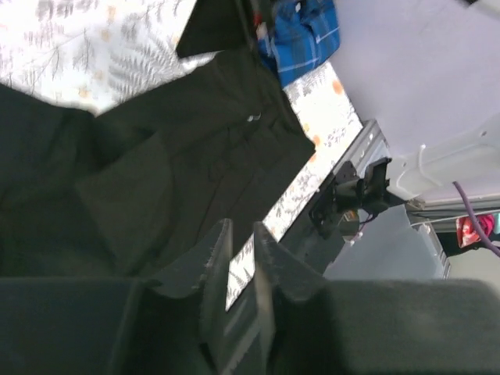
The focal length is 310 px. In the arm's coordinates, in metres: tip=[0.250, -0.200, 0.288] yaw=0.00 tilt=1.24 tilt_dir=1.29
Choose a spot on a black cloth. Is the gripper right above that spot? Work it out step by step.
Black cloth: at (113, 193)
Going straight down, the gripper lands at: (100, 251)
Error right in the image ≈ 0.007 m
Error up in the image ≈ 0.068 m
Image right, in the arm's axes = (cos(yaw), sin(yaw)) = (cos(0.00), sin(0.00)) = (1.000, 0.000)
Image up, in the arm's axes = (-sin(yaw), cos(yaw)) = (0.000, 1.000)
Move = error right · image right + error up · image up = 0.007 · (1.000, 0.000) + 0.068 · (0.000, 1.000) = (0.007, 0.068) m
Target = tip + move = (0.250, -0.200) + (0.007, 0.068) = (0.257, -0.132) m
Distance to move = √(0.007² + 0.068²) = 0.068 m
Lined up (within 0.02 m)? 0.068 ≥ 0.02, so no
